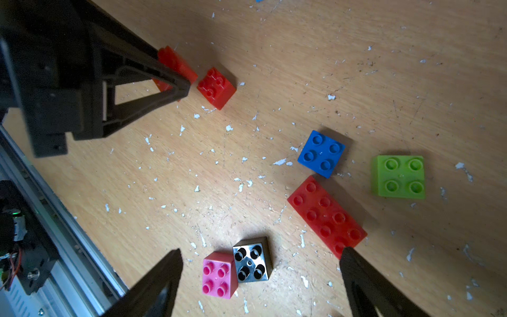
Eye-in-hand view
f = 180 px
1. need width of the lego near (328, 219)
30 mm.
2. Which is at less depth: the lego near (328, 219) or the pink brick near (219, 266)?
The lego.
